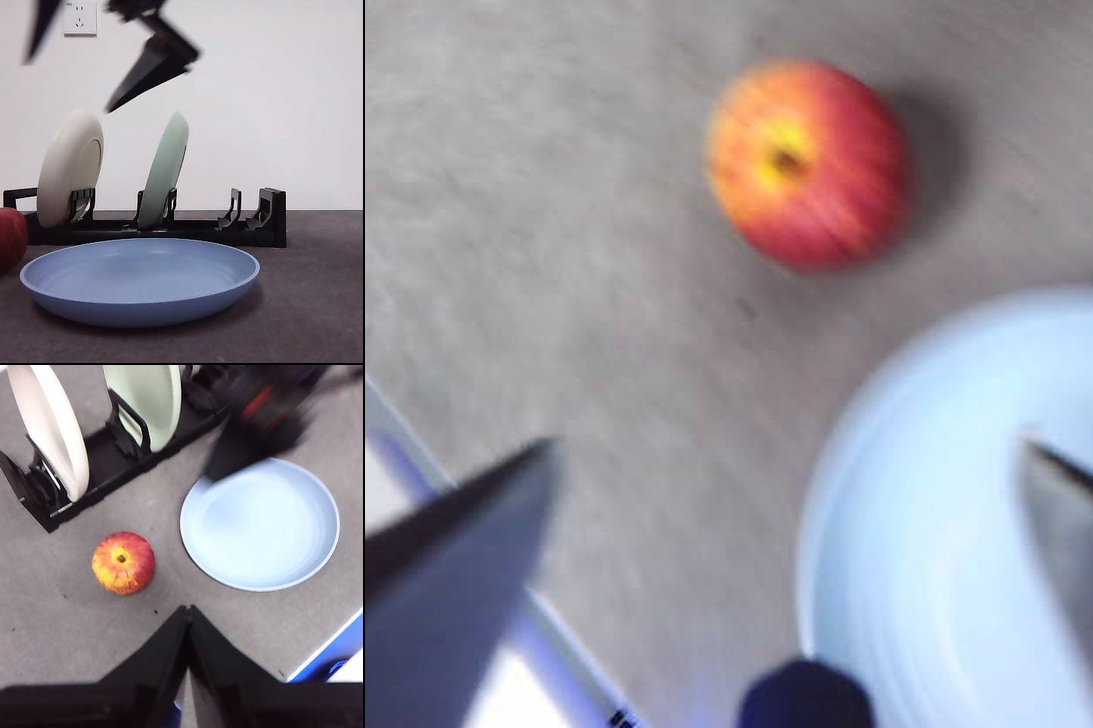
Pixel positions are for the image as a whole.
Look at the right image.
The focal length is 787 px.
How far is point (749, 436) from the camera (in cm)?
32.6
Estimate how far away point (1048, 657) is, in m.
0.274
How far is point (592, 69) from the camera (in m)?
0.385
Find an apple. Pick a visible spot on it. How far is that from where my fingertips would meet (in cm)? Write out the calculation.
Where the fingertips would meet: pixel (794, 457), depth ≈ 13.4 cm
Apple: pixel (810, 162), depth ≈ 28.2 cm
Ahead = object depth − fingertip depth = 28.2 − 13.4 = 14.8 cm
Right of the fingertips ≈ 0.5 cm
Down from the fingertips ≈ -7.7 cm
Straight-line distance = √(ahead² + right² + down²) = √(14.8² + 0.5² + (-7.7)²) = 16.7 cm
